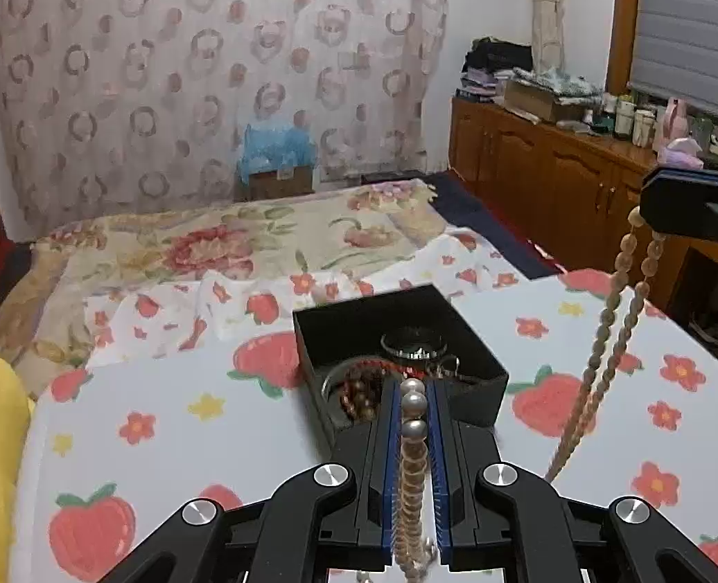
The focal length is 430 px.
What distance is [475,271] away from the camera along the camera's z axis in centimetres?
96.4

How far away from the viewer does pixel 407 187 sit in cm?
151.3

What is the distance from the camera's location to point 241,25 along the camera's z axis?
5.451ft

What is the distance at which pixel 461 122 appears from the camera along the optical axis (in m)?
2.187

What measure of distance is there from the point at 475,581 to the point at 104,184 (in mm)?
2201

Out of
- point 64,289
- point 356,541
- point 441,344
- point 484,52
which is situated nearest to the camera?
point 356,541

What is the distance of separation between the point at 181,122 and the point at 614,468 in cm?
209.4

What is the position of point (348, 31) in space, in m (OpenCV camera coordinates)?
(-0.090, -1.275, 1.822)

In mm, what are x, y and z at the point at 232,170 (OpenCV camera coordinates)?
(-649, -601, 2030)

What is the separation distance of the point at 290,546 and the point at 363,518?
0.66 inches

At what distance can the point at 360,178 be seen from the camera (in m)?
2.224

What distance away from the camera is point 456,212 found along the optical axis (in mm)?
1327

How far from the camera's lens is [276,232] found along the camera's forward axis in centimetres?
123.8

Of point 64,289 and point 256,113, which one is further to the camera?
point 256,113

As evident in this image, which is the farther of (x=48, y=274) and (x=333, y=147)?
(x=333, y=147)

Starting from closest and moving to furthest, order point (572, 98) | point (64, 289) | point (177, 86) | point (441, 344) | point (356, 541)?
point (356, 541)
point (441, 344)
point (64, 289)
point (572, 98)
point (177, 86)

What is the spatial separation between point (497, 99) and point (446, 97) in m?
0.390

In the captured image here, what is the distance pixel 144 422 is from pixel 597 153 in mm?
1618

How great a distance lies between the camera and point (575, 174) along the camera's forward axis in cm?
148.7

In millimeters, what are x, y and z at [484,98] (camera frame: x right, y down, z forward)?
(637, -1019, 2007)

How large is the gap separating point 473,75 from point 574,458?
222.9cm

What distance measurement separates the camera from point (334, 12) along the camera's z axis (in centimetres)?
175.5

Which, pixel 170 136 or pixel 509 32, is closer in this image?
pixel 170 136
